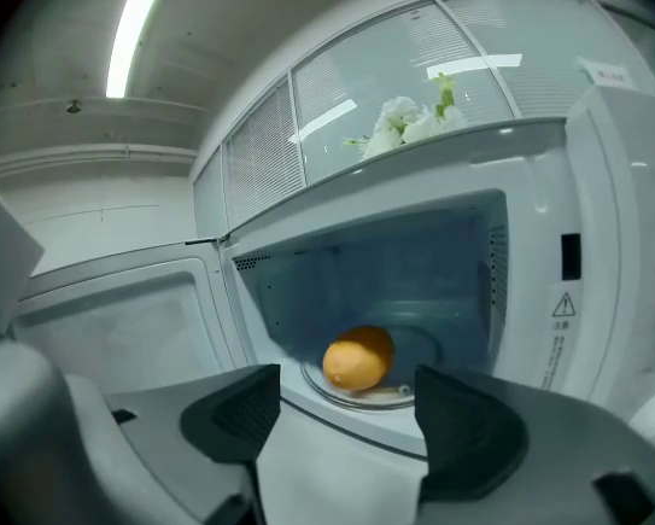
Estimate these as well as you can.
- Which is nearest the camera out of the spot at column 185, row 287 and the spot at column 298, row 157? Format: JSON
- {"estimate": "spot at column 185, row 287"}
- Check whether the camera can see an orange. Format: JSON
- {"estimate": true}
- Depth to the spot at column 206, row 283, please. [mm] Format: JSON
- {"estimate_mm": 214}
